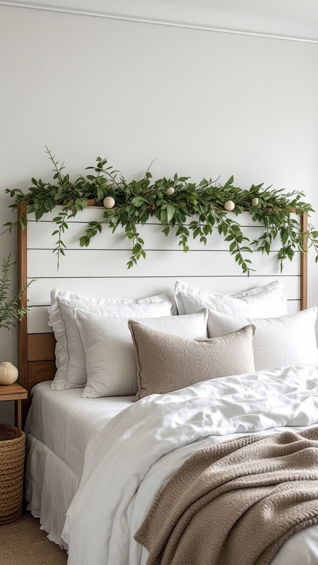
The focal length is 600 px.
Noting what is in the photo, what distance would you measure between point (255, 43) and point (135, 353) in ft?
7.17

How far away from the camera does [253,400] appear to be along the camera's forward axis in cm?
221

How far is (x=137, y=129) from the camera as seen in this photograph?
136 inches

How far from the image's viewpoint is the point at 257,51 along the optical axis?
3737mm

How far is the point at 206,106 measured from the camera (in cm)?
362

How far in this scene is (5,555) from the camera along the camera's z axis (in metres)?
2.46

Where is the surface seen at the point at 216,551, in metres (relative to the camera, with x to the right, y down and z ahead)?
(0.13, 0.63, 1.40)

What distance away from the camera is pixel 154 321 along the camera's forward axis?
2.98 meters

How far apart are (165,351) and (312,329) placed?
40.8 inches

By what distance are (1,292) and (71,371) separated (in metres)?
0.54

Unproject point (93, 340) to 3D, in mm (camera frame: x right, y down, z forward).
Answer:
(-314, 279, 2876)

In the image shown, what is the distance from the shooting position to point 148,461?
186 centimetres

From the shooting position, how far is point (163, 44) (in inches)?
138

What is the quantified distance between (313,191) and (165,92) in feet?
3.86

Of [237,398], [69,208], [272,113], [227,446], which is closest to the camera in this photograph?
[227,446]

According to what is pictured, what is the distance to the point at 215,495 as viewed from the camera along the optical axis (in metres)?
1.54

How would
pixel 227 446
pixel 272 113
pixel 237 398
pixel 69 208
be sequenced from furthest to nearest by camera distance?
pixel 272 113, pixel 69 208, pixel 237 398, pixel 227 446

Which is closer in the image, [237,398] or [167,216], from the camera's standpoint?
[237,398]

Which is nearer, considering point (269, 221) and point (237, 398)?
point (237, 398)

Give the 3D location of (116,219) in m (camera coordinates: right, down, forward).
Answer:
(-0.24, -0.35, 3.29)

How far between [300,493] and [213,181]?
2.44m

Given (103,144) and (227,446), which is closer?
(227,446)

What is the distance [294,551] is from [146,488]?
0.60 metres
